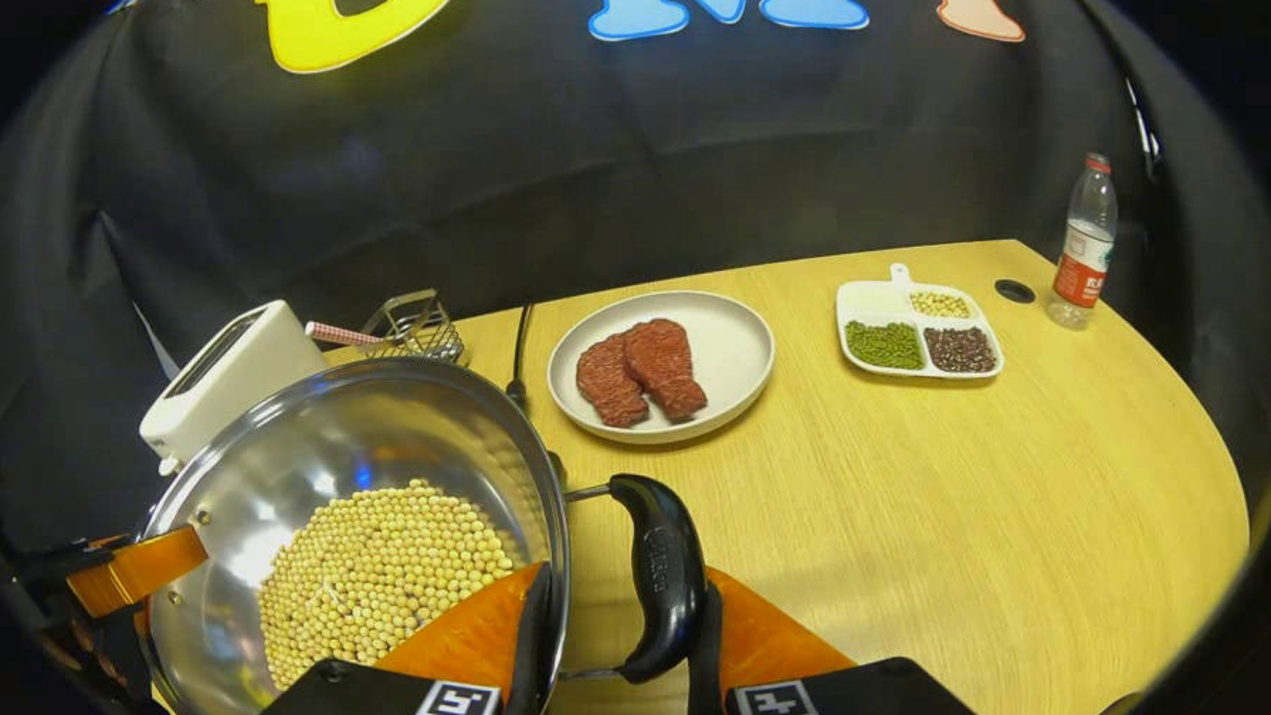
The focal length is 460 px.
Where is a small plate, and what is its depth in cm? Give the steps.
Position in the image: (726, 328)
Edge pixels: (548, 367), (772, 367)
Size in the image = 772 - 548 = 224 px
Physical size: about 20.7 cm
Depth = focal length * physical size / size in the image = 460 * 20.7 / 224 = 42.5 cm
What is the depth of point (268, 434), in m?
0.23
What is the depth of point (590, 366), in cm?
42.2
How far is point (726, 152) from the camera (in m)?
0.49
